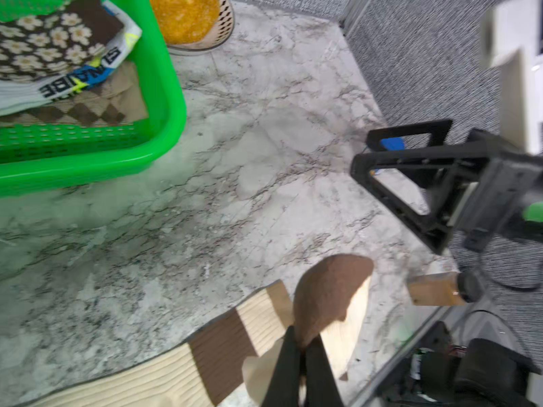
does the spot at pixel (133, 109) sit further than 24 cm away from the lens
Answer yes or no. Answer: Yes
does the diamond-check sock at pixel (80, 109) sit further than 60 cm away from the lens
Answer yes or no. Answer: No
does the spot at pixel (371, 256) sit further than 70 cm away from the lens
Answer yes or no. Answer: No
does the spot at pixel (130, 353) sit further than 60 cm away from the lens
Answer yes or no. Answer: No
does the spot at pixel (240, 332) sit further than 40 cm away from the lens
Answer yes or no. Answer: No
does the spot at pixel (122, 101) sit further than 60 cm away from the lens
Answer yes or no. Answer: No
